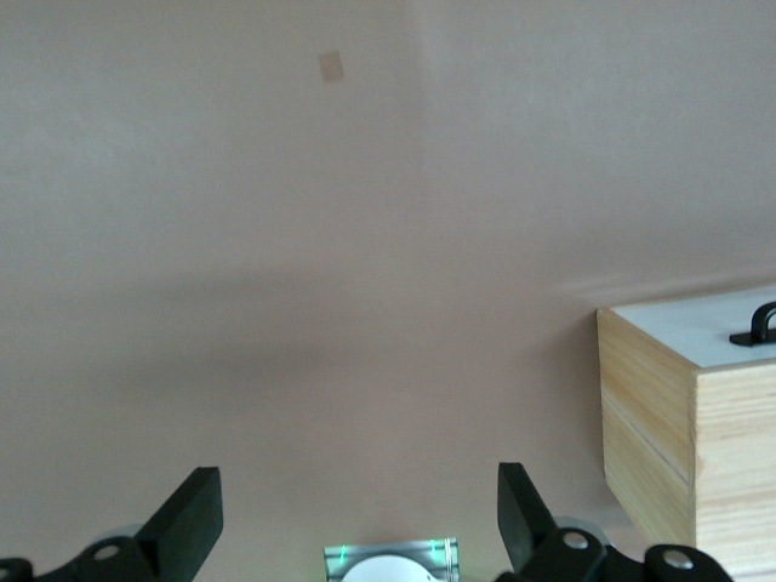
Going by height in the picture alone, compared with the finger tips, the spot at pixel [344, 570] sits lower.
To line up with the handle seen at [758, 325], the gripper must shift right.
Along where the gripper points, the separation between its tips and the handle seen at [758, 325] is 262 mm.
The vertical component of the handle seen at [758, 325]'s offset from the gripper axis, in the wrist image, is 13 mm up.
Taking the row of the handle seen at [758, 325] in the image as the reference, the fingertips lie below it.
